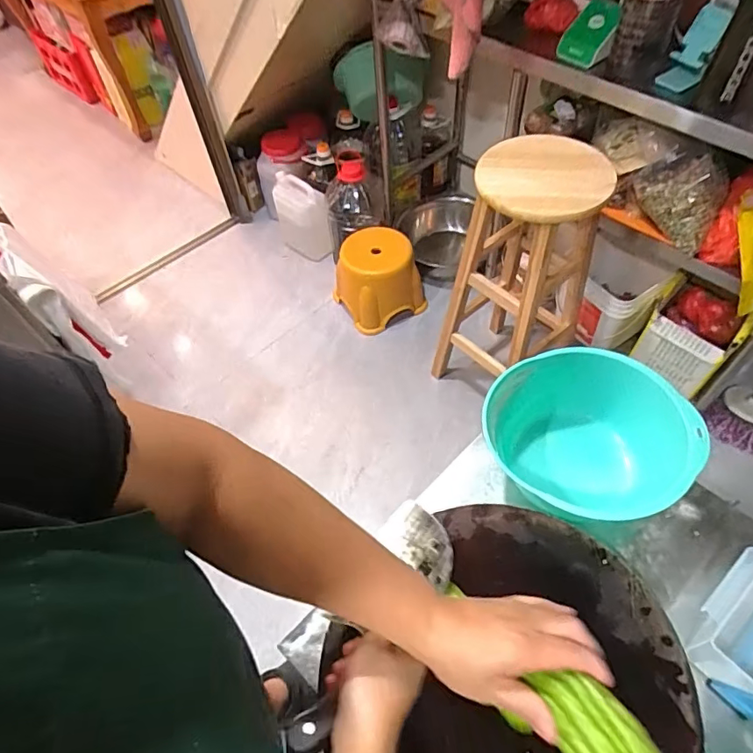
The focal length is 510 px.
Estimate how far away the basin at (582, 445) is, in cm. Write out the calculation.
Edges: (483, 436), (710, 436)
Real span ≈ 26.9 cm
Span in pixels = 710 − 483 = 227 px
Distance from the camera = focal length × real span / span in pixels = 510 × 26.9 / 227 = 60.4 cm
